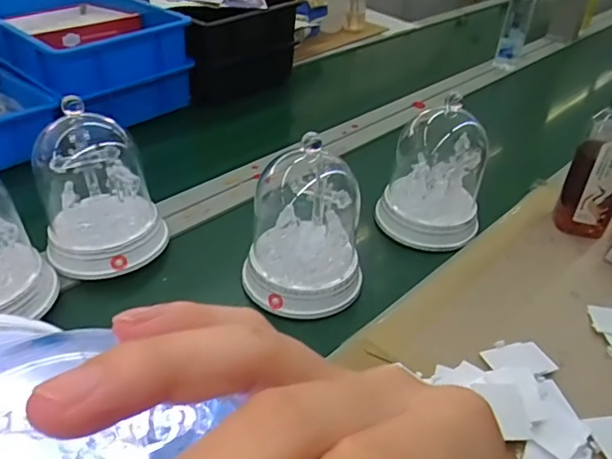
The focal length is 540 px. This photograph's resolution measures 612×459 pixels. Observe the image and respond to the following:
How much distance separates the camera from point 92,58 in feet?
2.999

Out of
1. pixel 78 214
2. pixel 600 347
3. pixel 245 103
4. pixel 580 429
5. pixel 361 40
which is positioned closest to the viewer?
pixel 580 429

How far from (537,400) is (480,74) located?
1.090m

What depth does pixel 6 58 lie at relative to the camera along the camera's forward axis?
3.306 feet

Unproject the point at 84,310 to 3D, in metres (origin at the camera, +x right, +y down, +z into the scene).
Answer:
(-0.282, 0.103, 0.683)

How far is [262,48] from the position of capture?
1.198 metres

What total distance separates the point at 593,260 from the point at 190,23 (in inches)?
31.69

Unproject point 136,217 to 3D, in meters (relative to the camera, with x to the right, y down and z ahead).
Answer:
(-0.225, -0.015, 0.710)

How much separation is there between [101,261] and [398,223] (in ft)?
1.372

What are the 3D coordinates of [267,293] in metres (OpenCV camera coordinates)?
(-0.047, 0.078, 0.654)

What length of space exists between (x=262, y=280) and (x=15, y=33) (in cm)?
66.7

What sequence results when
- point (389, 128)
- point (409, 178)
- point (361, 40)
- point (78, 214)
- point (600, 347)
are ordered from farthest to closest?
point (361, 40), point (389, 128), point (409, 178), point (78, 214), point (600, 347)

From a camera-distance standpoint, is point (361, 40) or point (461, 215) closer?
point (461, 215)

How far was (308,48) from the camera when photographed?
63.92 inches

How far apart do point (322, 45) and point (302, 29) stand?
188 millimetres

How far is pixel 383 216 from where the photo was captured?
81.4cm

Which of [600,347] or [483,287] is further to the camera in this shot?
[483,287]

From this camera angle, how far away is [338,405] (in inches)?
4.92

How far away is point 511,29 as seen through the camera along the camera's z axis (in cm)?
137.8

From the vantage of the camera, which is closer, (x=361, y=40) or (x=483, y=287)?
(x=483, y=287)

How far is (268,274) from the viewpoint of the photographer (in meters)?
0.662

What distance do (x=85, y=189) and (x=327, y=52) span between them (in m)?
1.133

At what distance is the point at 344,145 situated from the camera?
3.411ft
